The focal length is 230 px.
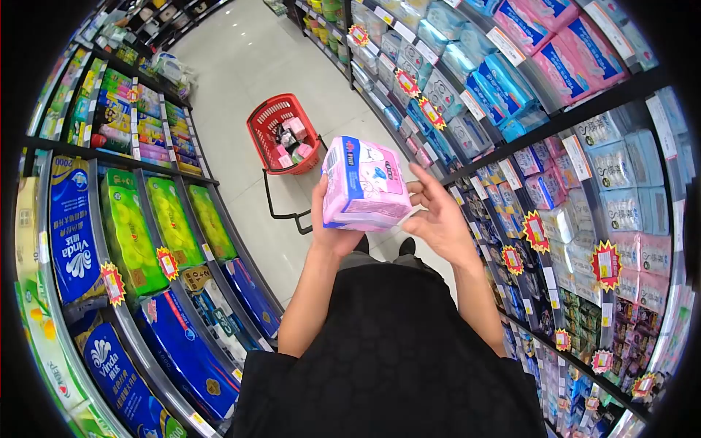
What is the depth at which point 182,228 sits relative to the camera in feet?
2.980

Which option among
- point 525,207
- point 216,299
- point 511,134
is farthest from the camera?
point 216,299

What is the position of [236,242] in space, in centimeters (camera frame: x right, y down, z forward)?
(-80.7, 6.2, 135.8)

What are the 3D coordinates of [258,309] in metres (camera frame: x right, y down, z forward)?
(-0.565, 0.434, 1.150)

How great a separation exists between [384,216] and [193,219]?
1206 mm

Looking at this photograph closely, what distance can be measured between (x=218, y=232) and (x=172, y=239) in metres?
0.416

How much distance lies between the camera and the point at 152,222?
681 millimetres

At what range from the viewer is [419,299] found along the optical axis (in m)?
0.382

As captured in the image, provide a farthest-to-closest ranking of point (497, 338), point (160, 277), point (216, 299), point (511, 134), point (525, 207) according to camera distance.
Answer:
point (216, 299) > point (160, 277) > point (525, 207) > point (511, 134) > point (497, 338)

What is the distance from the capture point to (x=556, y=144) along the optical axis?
0.425 m

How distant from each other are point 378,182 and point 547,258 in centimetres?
68.2

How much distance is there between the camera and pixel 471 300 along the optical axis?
0.308 meters

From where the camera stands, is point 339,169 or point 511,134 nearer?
point 339,169

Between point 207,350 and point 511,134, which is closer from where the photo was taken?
point 511,134

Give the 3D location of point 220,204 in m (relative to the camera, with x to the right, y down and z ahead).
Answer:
(-0.977, -0.204, 1.382)

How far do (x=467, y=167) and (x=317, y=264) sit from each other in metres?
0.724

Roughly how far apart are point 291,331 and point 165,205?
1.022 meters

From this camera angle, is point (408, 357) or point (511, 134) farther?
point (511, 134)

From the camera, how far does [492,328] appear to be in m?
0.302

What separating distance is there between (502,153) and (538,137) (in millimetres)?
181

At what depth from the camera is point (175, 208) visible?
2.941ft

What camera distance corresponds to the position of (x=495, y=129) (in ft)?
1.664

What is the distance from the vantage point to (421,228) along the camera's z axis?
0.247m
